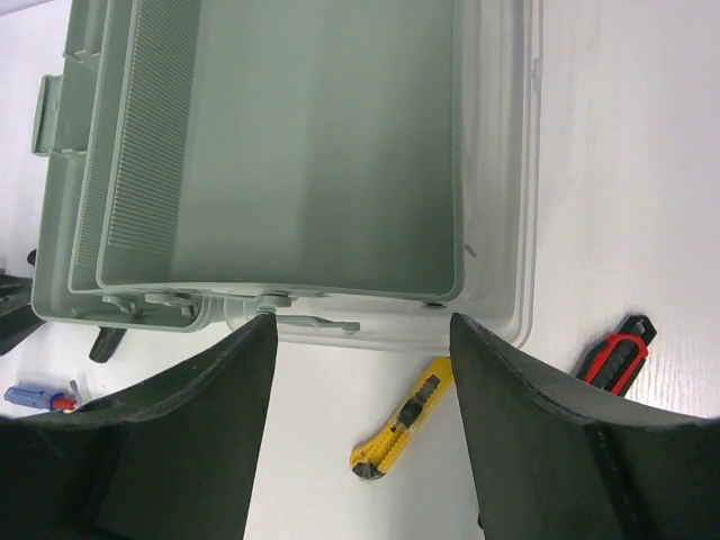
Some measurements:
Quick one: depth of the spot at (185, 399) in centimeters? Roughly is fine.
8 centimeters
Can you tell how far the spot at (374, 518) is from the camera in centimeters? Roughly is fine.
38 centimeters
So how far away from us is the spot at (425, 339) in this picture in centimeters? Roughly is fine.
38 centimeters
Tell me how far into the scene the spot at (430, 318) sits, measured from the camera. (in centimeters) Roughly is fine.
38 centimeters
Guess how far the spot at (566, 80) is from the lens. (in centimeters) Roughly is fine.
36 centimeters
